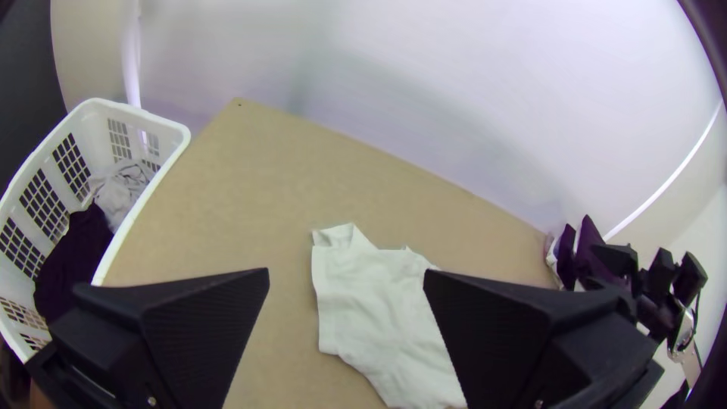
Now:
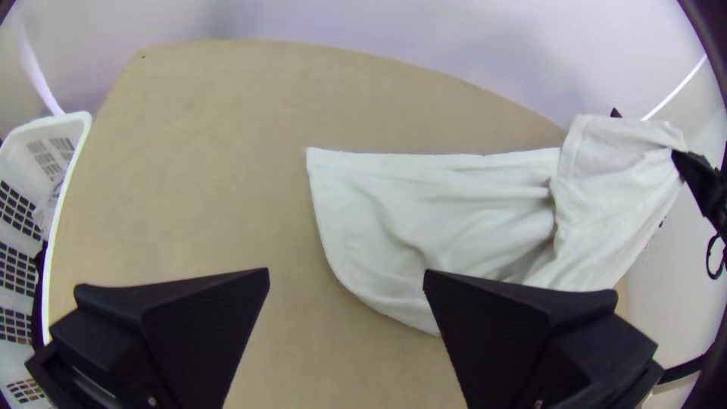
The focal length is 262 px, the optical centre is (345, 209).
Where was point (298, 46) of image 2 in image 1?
[350, 140]
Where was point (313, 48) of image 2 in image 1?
[360, 144]
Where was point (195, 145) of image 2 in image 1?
[275, 189]
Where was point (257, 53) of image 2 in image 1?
[322, 137]
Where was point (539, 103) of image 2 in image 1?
[523, 209]
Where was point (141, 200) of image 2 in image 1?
[231, 210]
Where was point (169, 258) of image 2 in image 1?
[246, 252]
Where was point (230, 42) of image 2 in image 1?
[304, 121]
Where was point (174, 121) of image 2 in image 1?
[262, 167]
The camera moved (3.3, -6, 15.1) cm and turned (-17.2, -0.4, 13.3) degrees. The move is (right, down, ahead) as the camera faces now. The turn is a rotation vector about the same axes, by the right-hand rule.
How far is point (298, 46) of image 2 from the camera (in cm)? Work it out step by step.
Match in image 1: (350, 140)
Lens distortion: too large to triangulate
Estimated depth ≈ 34.0 cm
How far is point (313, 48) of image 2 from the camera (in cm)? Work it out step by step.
Match in image 1: (360, 144)
Lens distortion: too large to triangulate
Estimated depth ≈ 34.4 cm
